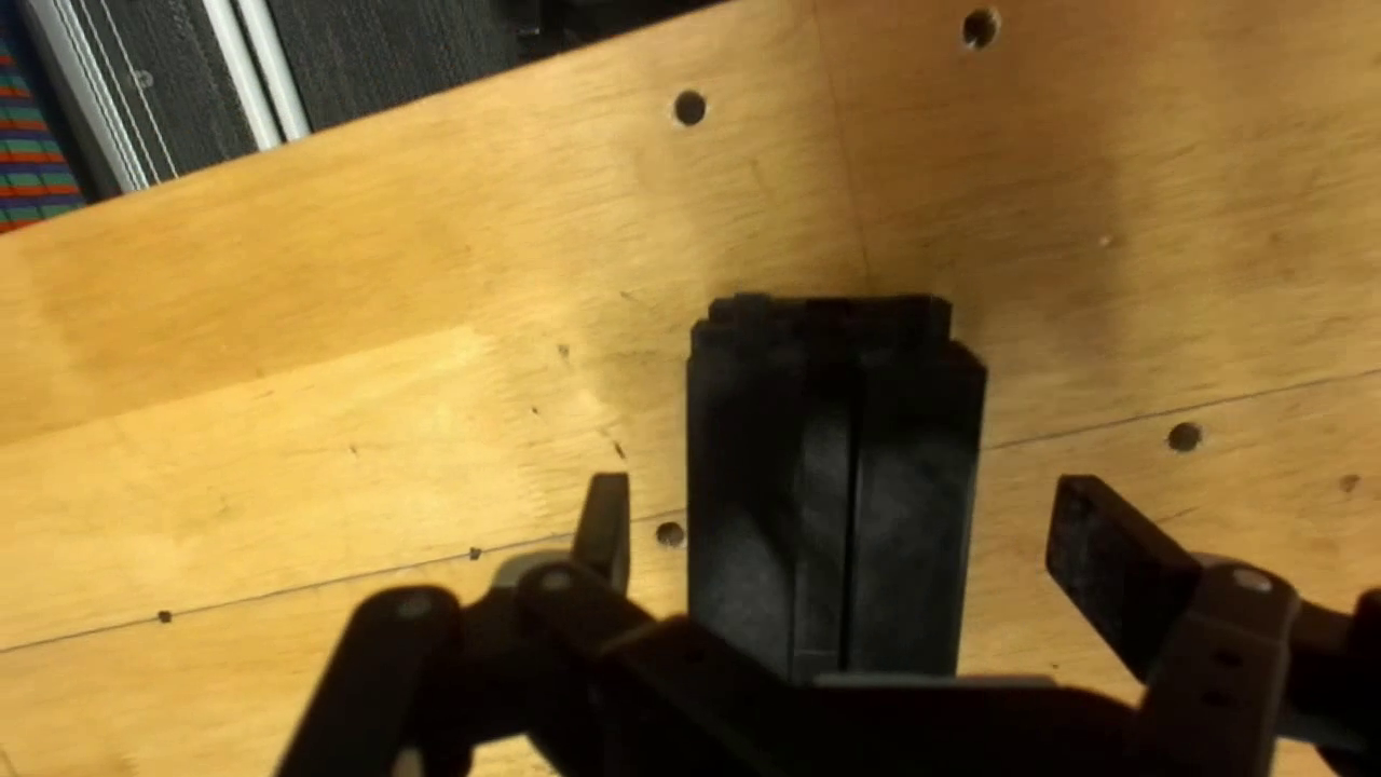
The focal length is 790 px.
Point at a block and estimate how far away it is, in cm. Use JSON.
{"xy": [750, 475], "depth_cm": 19.7}
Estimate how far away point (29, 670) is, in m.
0.312
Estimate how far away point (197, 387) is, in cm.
27.0
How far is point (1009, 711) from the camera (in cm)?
9.1
